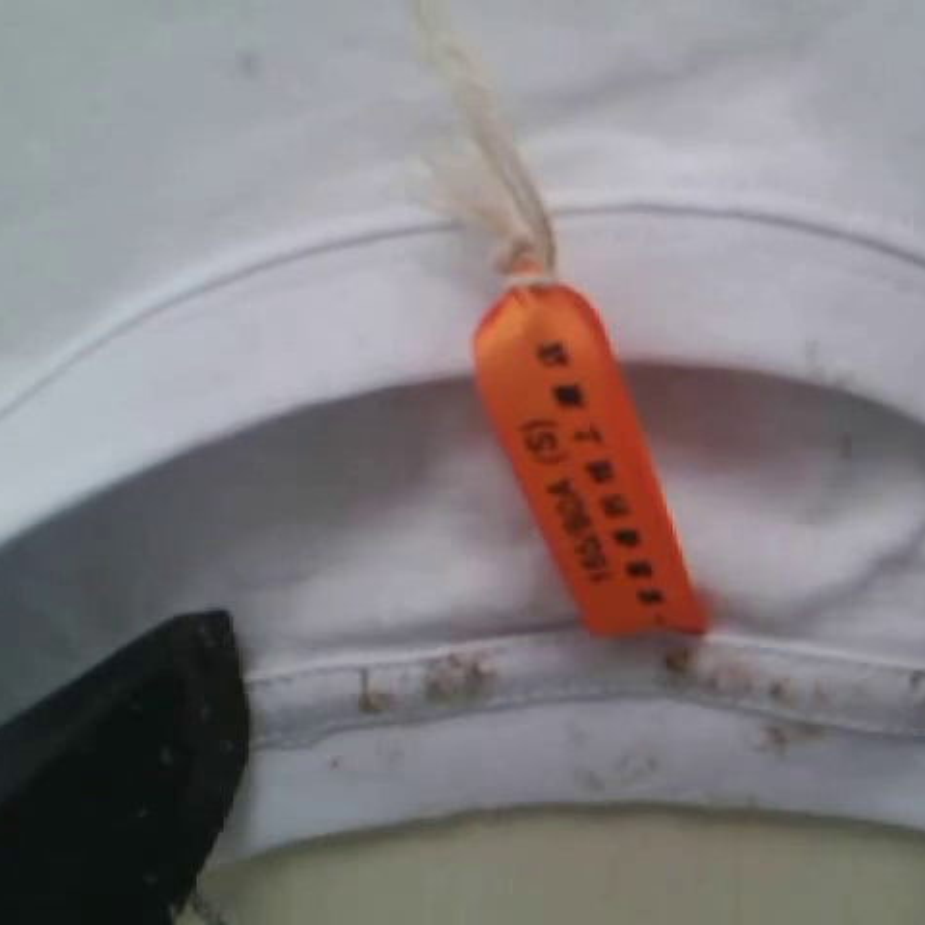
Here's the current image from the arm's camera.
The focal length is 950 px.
**Question:** How far is the ribbed round collar at pixel <858, 291> from the tool's pointing line, up or down, in the wrist camera image? Roughly is fine.
**Answer:** 5 centimetres up.

**Question:** Determine the lateral and vertical displacement of the end effector required to align it with the small orange neck tag at pixel <577, 463> in the gripper frame. Roughly is fine.
**Answer:** 0 centimetres left, then 3 centimetres up.

**Question:** If you want to line up with the ribbed round collar at pixel <858, 291>, is it a left or a right move?
**Answer:** Right.

